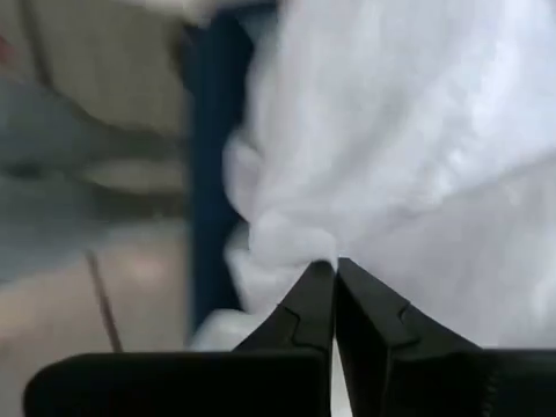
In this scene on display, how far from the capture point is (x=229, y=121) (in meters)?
0.26

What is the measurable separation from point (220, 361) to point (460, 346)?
1.66 inches

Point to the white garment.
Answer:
[292,241]

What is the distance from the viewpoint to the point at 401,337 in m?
0.06

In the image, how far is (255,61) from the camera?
25.9 centimetres

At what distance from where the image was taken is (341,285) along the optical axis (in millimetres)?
87

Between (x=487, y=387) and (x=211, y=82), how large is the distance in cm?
24.1

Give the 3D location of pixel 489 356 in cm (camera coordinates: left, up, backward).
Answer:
(-2.0, -1.4, -3.4)

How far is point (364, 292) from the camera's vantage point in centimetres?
8.0

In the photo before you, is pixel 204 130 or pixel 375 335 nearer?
pixel 375 335

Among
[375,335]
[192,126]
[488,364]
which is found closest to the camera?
[488,364]

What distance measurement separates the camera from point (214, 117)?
0.25 metres

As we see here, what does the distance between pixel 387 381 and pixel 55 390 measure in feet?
0.15

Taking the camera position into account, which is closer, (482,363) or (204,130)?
(482,363)

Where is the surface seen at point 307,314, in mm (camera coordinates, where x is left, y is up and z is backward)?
(-6, -20, -70)

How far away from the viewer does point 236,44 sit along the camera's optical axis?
0.25 meters

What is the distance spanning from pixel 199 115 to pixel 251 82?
0.147 ft

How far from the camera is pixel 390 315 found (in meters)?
0.07
